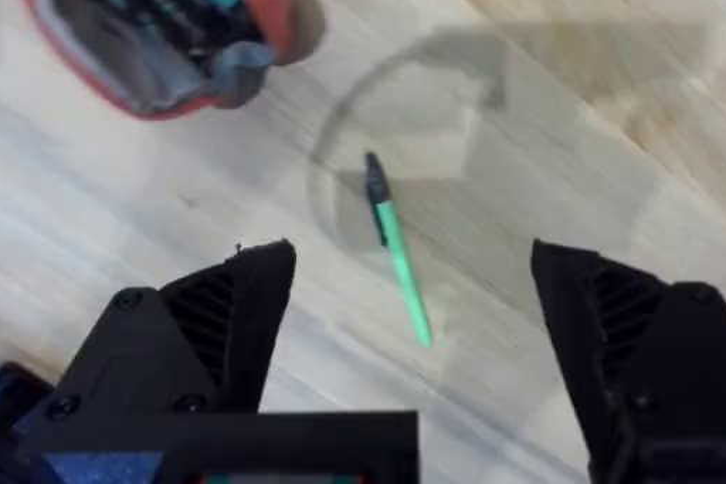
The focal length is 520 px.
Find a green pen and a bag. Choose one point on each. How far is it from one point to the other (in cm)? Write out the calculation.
Green pen: at (397, 254), depth ≈ 35.3 cm
Bag: at (163, 37), depth ≈ 29.0 cm
Offset across the image ≈ 18.0 cm
Depth offset = 35.3 - 29.0 = 6.3 cm
Total distance = sqrt(offset across the image^2 + depth offset^2) = sqrt(18.0^2 + 6.3^2) = 19.1 cm
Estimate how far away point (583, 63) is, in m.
0.315
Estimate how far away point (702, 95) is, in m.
0.318
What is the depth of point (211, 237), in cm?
36.3
